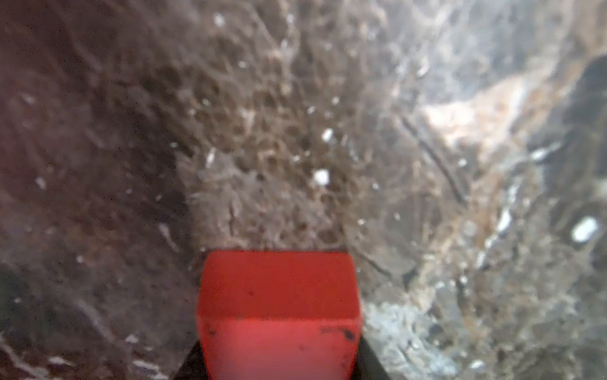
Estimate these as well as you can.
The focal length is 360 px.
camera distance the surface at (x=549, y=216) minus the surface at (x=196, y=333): -23 mm
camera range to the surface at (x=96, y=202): 67 mm
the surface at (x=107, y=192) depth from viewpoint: 66 mm
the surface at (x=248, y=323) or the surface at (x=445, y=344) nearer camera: the surface at (x=248, y=323)
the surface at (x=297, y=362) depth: 74 mm
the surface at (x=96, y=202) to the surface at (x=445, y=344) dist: 90 mm
